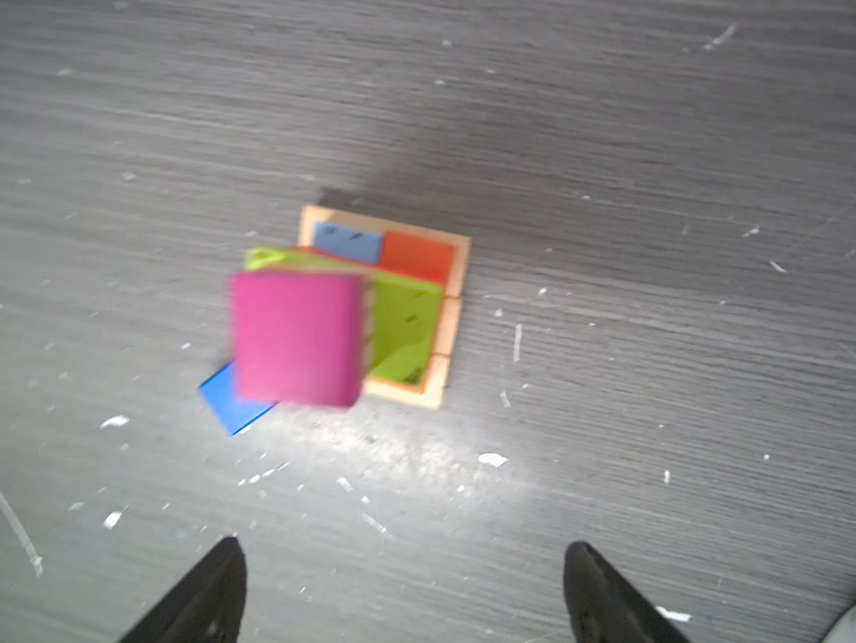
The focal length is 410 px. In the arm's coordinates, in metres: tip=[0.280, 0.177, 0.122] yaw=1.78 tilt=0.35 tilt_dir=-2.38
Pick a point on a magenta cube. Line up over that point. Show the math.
Magenta cube: at (298, 315)
Spot straight below the gripper: (447, 397)
Error right in the image ≈ -0.026 m
Error up in the image ≈ 0.052 m
Image right, in the arm's axes = (cos(yaw), sin(yaw)) = (cos(1.78), sin(1.78)) = (-0.208, 0.978)
Image up, in the arm's axes = (-sin(yaw), cos(yaw)) = (-0.978, -0.208)
Move = error right × image right + error up × image up = -0.026 × (-0.208, 0.978) + 0.052 × (-0.978, -0.208) = (-0.045, -0.036) m
Target = tip + move = (0.280, 0.177) + (-0.045, -0.036) = (0.235, 0.141) m
Distance to move = √((-0.045)² + (-0.036)²) = 0.058 m
Lined up before the move (within 0.02 m)? 0.058 ≥ 0.02, so no
